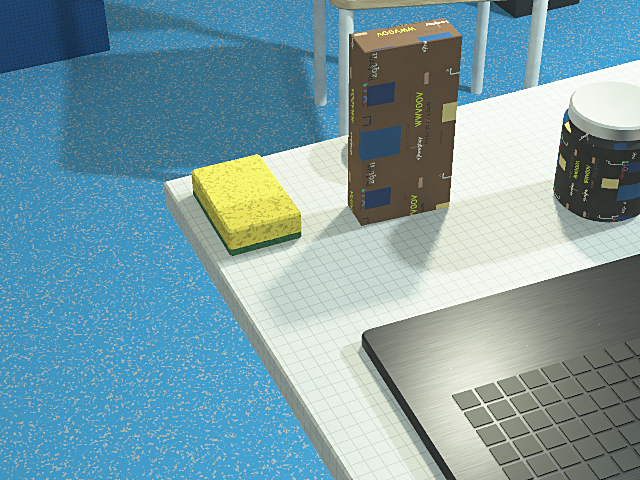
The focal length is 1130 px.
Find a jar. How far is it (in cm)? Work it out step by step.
Pixel: (600, 153)
Edge pixels: (596, 82), (596, 220)
Span in the image = 220 - 82 = 138 px
True span ≈ 12.5 cm
Distance from the camera = focal length * true span / span in the image = 1130 * 12.5 / 138 = 102.4 cm
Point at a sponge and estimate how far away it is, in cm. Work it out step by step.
Pixel: (246, 204)
Edge pixels: (206, 214), (286, 193)
Span in the image = sqrt((286 - 206)^2 + (214 - 193)^2) = 83 px
True span ≈ 7.5 cm
Distance from the camera = focal length * true span / span in the image = 1130 * 7.5 / 83 = 102.1 cm
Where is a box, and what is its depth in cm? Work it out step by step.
Pixel: (402, 119)
Edge pixels: (348, 121), (455, 122)
Span in the image = sqrt((455 - 348)^2 + (122 - 121)^2) = 107 px
True span ≈ 9.4 cm
Distance from the camera = focal length * true span / span in the image = 1130 * 9.4 / 107 = 99.3 cm
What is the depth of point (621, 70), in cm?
125.7
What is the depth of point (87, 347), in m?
2.024
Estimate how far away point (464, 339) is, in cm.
89.2
